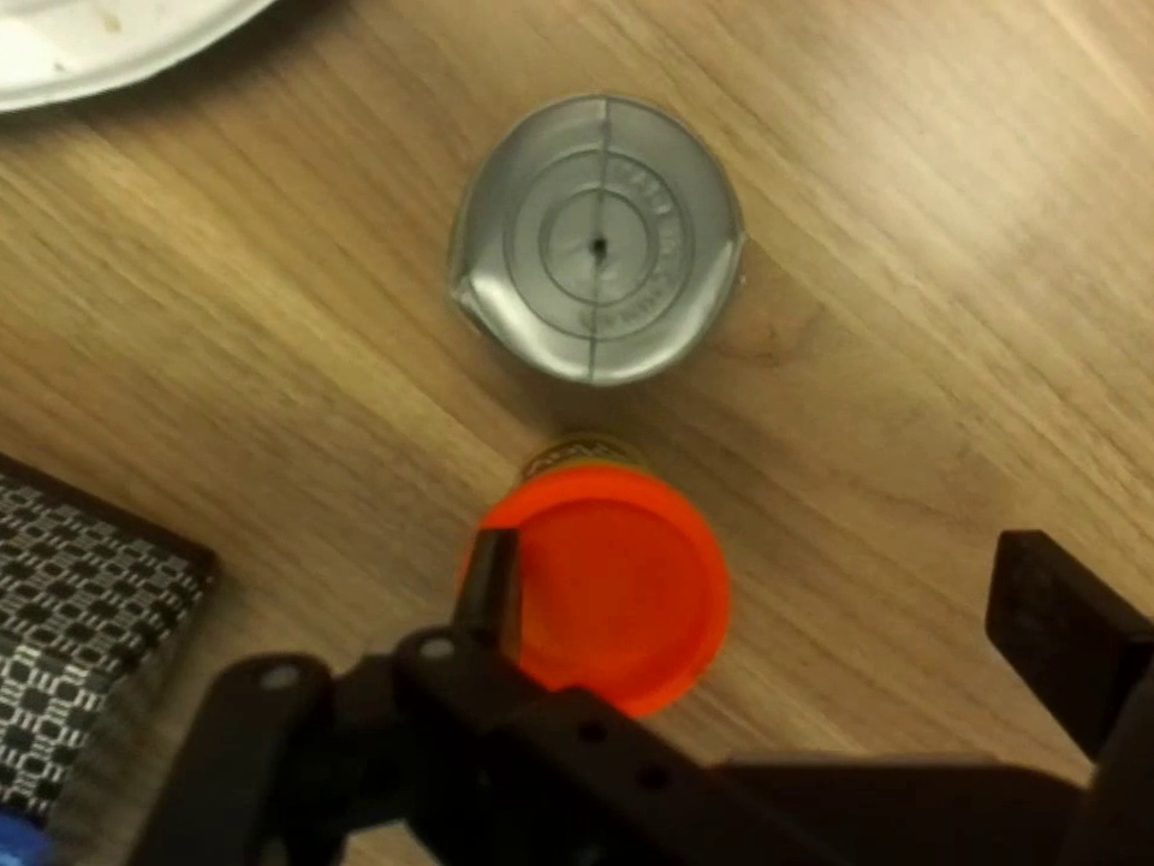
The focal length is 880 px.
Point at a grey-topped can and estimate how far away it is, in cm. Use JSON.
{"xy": [596, 242], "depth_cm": 13.8}
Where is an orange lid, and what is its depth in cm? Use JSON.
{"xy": [623, 573], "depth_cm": 16.4}
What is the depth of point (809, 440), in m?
0.21
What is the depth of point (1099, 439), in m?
0.22
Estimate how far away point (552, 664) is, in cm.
16.9
